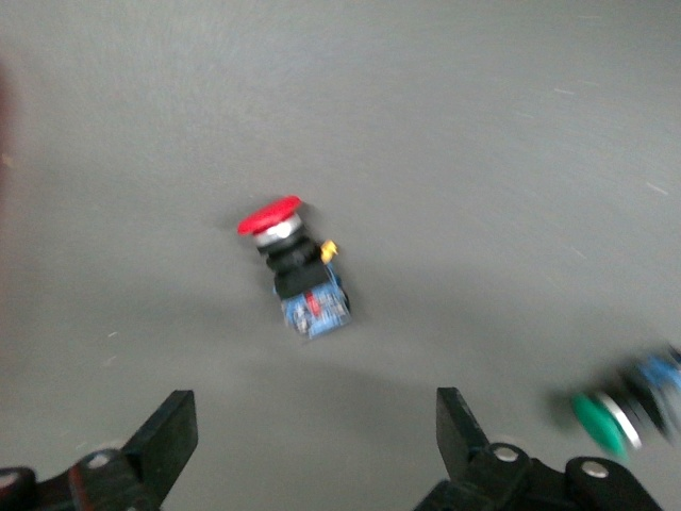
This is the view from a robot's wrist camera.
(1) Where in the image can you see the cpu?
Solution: Not in frame.
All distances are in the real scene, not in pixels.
(2) What is the distance between pixel (402,38) and pixel (422,199), measured point to point?
Solution: 3.6 inches.
(3) Find a red button. Give the pixel, then the depth in inches.
Solution: (300,266), 9.0 inches
